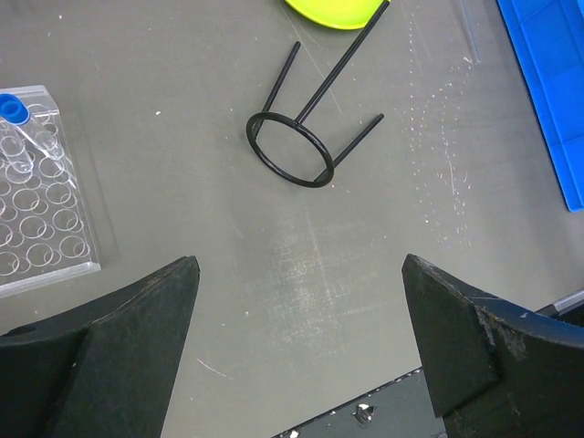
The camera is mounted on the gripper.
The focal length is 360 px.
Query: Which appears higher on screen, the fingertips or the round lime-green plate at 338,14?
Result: the round lime-green plate at 338,14
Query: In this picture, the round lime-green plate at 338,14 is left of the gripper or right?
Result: right
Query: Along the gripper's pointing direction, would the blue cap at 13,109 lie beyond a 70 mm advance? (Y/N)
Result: Y
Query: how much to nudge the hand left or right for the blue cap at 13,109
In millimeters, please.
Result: left 160
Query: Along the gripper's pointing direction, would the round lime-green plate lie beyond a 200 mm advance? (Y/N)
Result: Y
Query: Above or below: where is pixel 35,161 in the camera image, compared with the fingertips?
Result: above
